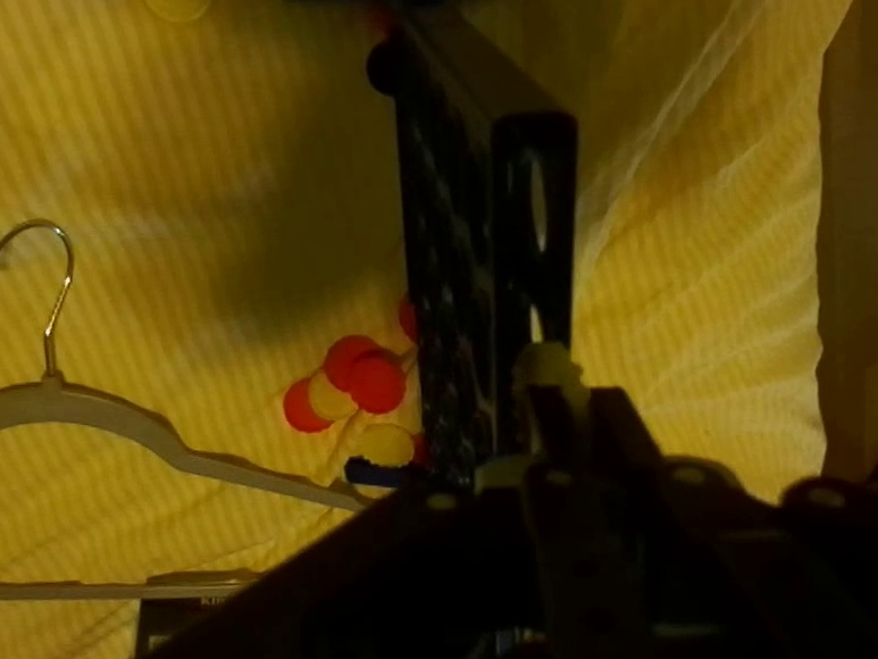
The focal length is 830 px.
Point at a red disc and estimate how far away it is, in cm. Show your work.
Pixel: (378, 382)
Opposite edges: (357, 362), (396, 406)
Span in pixels = √((396 - 357)² + (406 - 362)²) = 59 px
Actual span ≈ 3.2 cm
Depth = focal length × actual span / span in pixels = 830 × 3.2 / 59 = 45.0 cm
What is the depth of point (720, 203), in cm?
42.8
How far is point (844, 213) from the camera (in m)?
1.444
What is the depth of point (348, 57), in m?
0.368
